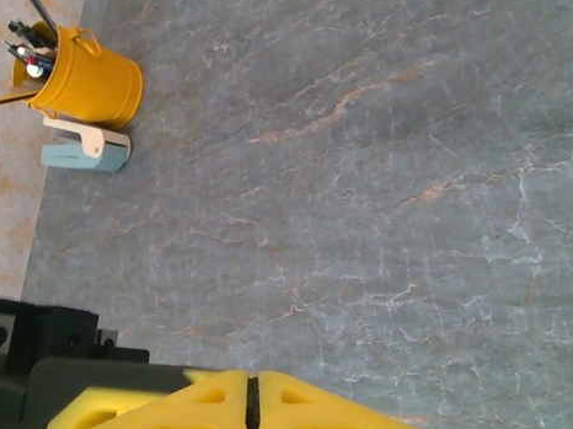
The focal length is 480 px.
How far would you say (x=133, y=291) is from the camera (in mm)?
536

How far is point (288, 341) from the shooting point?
0.422 metres

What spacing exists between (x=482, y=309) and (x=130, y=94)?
0.442 metres

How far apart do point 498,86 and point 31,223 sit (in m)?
0.684

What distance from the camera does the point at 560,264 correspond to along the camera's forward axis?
1.061 feet

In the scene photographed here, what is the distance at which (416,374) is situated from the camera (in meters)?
0.362

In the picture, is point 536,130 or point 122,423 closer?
point 122,423

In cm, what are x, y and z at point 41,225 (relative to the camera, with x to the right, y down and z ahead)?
(-34.8, 1.6, 65.7)

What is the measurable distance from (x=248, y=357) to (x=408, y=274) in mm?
168

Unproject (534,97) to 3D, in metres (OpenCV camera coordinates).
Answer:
(0.172, -0.081, 0.345)

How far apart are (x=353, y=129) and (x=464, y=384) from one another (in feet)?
0.707

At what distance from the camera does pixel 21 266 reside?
0.733 metres

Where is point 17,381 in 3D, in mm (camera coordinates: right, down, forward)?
(-67, 41, 114)

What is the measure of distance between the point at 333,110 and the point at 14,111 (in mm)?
522

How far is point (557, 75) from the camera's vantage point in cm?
33.9

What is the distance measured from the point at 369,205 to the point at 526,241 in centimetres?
11.7

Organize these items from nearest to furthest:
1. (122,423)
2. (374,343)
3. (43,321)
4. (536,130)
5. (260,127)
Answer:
(122,423), (43,321), (536,130), (374,343), (260,127)

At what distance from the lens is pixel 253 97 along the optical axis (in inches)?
18.88

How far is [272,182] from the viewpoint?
0.454 m

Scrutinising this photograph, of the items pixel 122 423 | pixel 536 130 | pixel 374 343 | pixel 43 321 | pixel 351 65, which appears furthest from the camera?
pixel 351 65

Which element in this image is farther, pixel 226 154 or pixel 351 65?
pixel 226 154

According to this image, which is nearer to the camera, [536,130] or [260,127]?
[536,130]

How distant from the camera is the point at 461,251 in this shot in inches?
14.05
